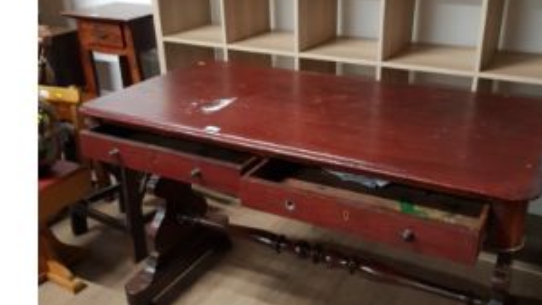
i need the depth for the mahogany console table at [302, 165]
Roughly 148.1 centimetres.

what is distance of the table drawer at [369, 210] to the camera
Roughly 123.6 centimetres.

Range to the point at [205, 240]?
Roughly 199.5 centimetres.

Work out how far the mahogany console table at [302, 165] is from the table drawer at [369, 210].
Roughly 28.7 centimetres.

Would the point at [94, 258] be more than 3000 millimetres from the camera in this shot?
No.

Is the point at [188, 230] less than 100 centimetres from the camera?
No.

